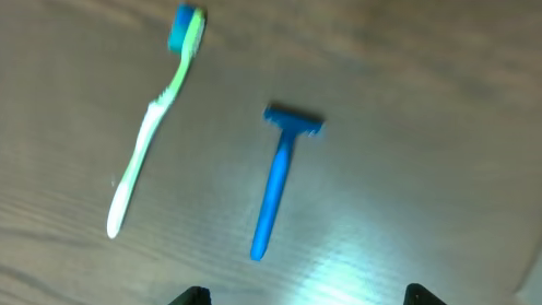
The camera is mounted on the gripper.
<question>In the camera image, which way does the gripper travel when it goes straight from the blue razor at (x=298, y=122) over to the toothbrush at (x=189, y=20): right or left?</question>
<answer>left</answer>
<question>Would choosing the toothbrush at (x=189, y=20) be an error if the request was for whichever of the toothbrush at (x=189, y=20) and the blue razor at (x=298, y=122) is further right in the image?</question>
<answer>yes</answer>
